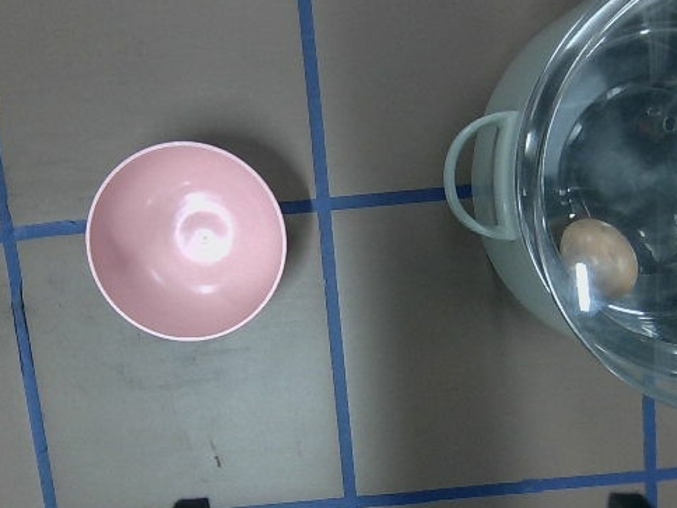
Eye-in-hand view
In camera coordinates, pixel (73, 17) has a depth of 481 mm.
The distance from the camera to pixel (337, 407) is 506 mm.
Ranking pixel (378, 395) and pixel (673, 273) by depth, the farther comes out as pixel (378, 395).
The camera's distance to pixel (38, 484) comes out to 519 mm.
Pixel (378, 395) and pixel (151, 435) are 182 mm apart.
The Euclidean distance from pixel (73, 17) to pixel (38, 484) measures 362 mm.
Measured point to point, pixel (337, 407) and pixel (673, 273) are 263 mm apart.
Measured from the camera, pixel (151, 435) is 513 mm away.
